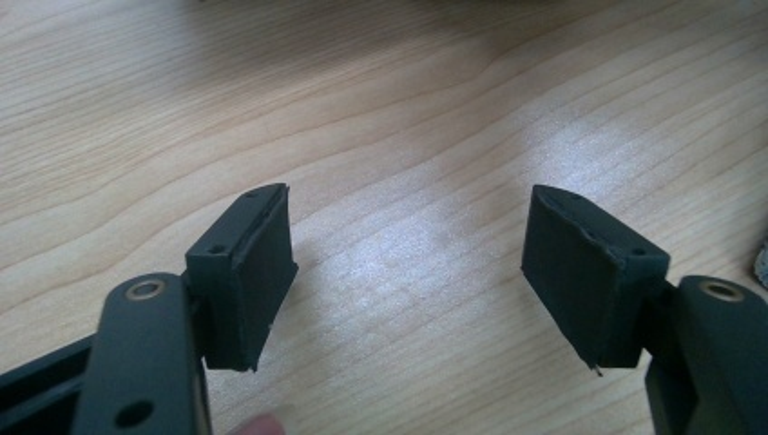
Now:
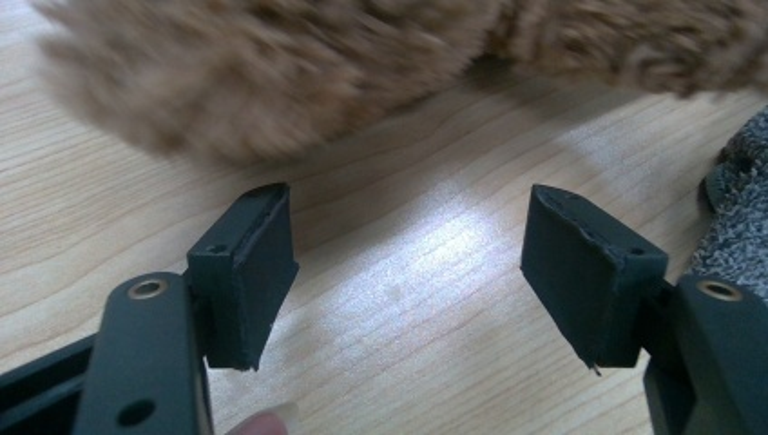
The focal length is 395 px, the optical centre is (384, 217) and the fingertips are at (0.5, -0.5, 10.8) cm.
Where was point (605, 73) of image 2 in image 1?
out of view
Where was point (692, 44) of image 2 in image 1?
out of view
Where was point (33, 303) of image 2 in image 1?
[64, 243]
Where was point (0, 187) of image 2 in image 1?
[28, 127]
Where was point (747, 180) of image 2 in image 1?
out of view
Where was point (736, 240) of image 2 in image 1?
out of view
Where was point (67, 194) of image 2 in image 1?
[96, 135]
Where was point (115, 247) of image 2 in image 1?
[144, 188]
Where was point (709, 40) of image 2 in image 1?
out of view
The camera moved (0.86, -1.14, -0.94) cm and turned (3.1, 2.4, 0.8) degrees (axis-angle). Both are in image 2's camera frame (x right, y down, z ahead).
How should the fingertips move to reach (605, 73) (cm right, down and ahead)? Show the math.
Same point in image 1: out of view, so can't triangulate
Depth: about 12.8 cm
Right of the camera = (x - centre x) * depth / focal length = (605 - 384) * 12.8 / 395 = 7.2 cm
Down from the camera = (y - centre y) * depth / focal length = (73 - 217) * 12.8 / 395 = -4.7 cm
Offset = (right, down, depth) - fingertips = (7.2, -4.7, 12.8) - (0.5, -0.5, 10.8) = (6.7, -4.2, 2.0) cm
Between the fingers? no
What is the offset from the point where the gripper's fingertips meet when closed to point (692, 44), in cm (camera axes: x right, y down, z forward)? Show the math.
Same point in image 1: out of view, so can't triangulate
Depth: about 11.6 cm
Right of the camera: about 9.2 cm
Down from the camera: about -5.2 cm
Offset = (right, down, depth) - fingertips = (9.2, -5.2, 11.6) - (0.5, -0.5, 10.8) = (8.7, -4.7, 0.8) cm
Between the fingers? no
